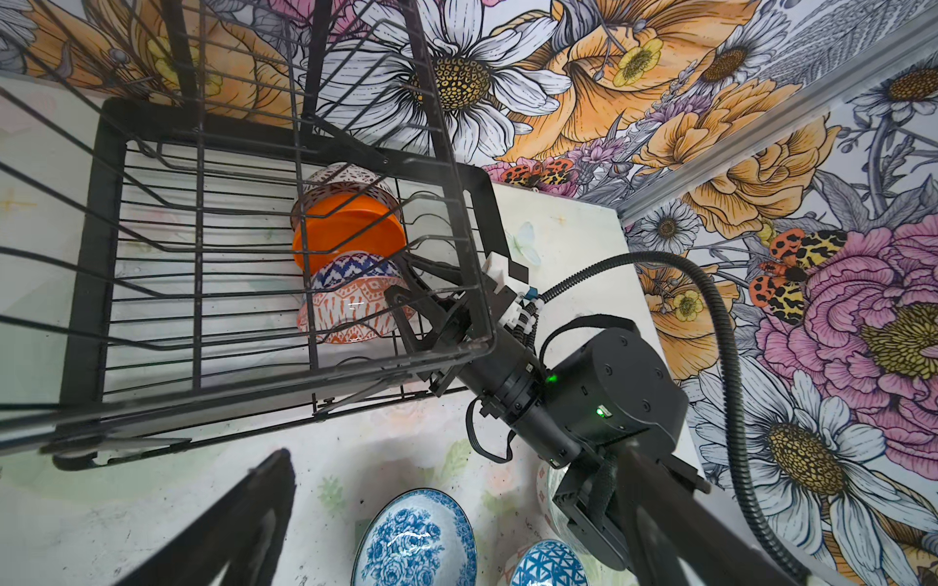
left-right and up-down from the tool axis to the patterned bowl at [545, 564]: 105mm to the right, 357mm down
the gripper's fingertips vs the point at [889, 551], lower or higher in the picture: higher
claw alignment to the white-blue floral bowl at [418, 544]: 37mm to the left, 284mm down
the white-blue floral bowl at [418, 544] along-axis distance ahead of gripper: 126mm
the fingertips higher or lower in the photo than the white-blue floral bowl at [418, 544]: higher
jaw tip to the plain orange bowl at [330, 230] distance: 274mm
